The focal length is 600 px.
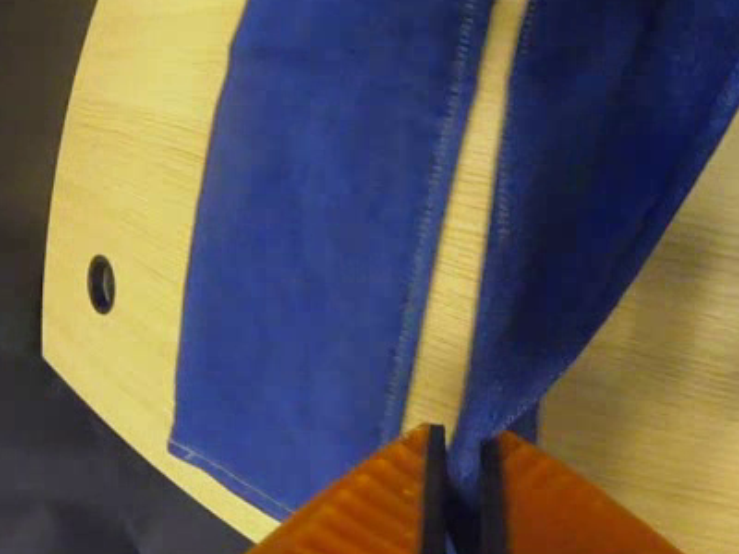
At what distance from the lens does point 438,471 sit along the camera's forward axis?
11.9cm

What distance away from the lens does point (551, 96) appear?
0.451 feet

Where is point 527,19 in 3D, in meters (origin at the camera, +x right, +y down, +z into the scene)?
(0.042, -0.079, 0.142)

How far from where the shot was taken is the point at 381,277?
181 mm

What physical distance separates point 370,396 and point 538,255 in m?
0.079

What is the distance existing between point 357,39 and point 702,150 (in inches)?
4.55

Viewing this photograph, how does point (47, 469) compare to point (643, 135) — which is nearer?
point (643, 135)

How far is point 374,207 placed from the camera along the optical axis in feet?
0.590

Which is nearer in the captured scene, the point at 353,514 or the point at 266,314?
the point at 353,514

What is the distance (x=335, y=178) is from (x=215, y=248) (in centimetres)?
6.4

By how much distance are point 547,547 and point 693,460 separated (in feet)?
0.241

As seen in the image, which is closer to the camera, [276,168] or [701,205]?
[701,205]

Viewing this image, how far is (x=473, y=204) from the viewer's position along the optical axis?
0.160m

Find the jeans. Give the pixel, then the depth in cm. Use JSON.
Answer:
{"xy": [385, 124], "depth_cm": 17.4}

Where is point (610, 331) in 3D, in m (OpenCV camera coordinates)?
(0.060, 0.017, 0.139)

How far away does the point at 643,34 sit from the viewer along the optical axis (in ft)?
0.387

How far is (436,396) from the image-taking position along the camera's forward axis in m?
0.176

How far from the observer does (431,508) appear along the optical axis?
0.104 meters
